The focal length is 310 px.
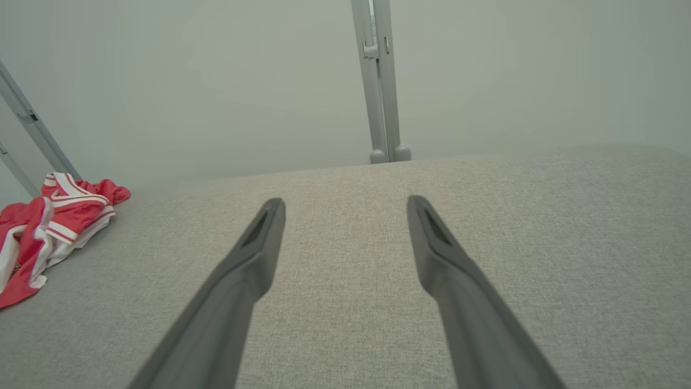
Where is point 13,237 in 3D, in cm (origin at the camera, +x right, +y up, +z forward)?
(-41.8, -5.5, 35.4)

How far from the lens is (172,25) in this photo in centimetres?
62.9

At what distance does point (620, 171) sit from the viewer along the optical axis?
34.1 cm

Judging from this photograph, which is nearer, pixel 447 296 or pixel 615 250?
pixel 447 296

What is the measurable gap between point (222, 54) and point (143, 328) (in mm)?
588

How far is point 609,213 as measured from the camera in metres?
0.291

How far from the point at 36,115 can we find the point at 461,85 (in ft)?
3.674

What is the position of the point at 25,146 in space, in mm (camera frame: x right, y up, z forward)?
(-869, 129, 757)

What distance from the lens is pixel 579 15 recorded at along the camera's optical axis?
0.550 meters

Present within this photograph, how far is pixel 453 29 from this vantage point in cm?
58.9

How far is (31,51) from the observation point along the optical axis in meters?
0.680

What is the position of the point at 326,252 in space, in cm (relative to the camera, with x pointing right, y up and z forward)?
(-1.9, -5.7, 30.0)

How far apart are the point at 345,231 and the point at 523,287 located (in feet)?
0.536

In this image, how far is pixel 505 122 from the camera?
0.676 metres

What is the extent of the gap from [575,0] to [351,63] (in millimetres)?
426

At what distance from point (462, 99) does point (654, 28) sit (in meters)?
0.360

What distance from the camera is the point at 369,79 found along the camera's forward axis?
0.655 meters

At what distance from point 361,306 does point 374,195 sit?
6.19 inches

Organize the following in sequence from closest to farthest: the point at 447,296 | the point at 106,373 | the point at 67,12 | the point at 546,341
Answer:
1. the point at 447,296
2. the point at 546,341
3. the point at 106,373
4. the point at 67,12

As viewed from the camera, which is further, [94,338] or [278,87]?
[278,87]

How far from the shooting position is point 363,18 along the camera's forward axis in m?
0.594

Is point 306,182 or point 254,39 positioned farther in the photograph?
point 254,39

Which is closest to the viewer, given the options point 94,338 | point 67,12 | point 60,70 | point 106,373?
point 106,373
